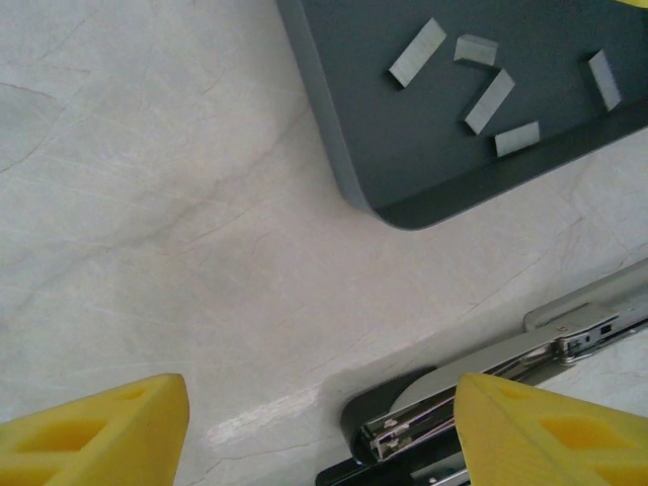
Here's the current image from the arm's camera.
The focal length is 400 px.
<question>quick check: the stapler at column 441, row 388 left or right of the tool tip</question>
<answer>right</answer>
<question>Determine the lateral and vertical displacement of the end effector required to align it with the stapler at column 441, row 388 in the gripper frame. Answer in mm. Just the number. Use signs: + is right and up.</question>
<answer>[65, -88]</answer>
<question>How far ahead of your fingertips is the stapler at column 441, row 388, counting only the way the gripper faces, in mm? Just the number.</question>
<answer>86</answer>
